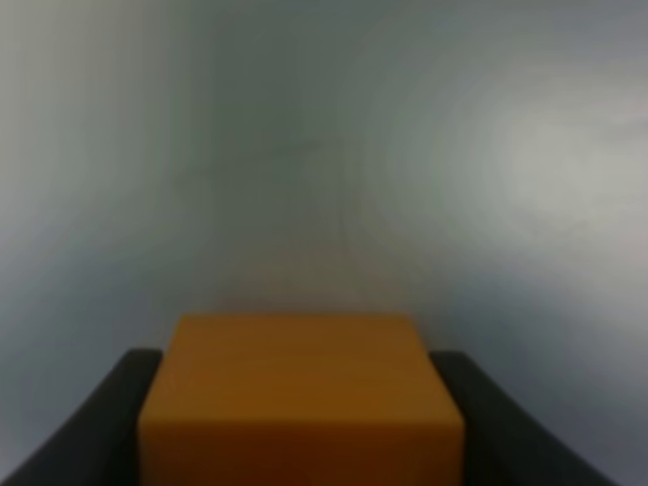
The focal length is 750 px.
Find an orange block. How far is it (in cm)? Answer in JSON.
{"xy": [262, 401], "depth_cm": 9.8}
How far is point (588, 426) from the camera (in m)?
0.136
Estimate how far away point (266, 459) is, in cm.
9.4
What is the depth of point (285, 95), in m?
0.130
